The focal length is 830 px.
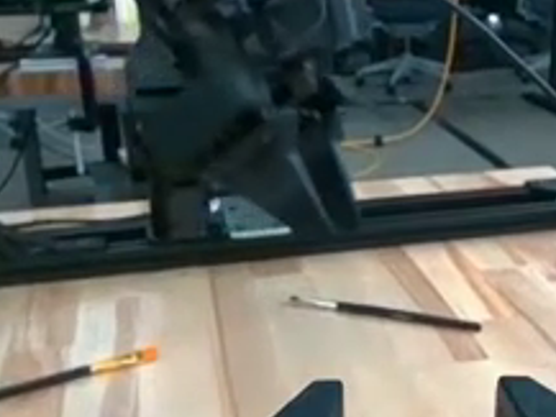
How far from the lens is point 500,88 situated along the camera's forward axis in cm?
494.7

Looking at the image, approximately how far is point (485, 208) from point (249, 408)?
1.165 ft

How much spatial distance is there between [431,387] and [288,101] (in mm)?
190

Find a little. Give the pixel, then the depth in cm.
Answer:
(406,315), 58.0 cm

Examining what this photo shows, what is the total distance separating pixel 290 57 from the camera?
47.4 centimetres

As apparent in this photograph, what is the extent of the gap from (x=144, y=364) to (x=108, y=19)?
4.493 ft

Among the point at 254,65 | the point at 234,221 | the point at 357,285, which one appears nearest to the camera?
the point at 254,65

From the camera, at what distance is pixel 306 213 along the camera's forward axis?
0.464m

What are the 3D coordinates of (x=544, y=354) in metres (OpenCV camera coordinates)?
(0.173, 0.094, 0.520)

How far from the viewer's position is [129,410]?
19.22 inches

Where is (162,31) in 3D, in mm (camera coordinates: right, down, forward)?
(-63, -98, 486)

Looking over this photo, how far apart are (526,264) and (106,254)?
33.8 cm

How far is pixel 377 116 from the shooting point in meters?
4.355

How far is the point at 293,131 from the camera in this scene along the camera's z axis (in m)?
0.449

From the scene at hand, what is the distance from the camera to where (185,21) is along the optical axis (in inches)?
18.75

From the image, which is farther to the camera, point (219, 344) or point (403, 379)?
point (219, 344)

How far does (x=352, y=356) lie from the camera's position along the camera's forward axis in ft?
1.757

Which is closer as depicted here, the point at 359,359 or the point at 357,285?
the point at 359,359
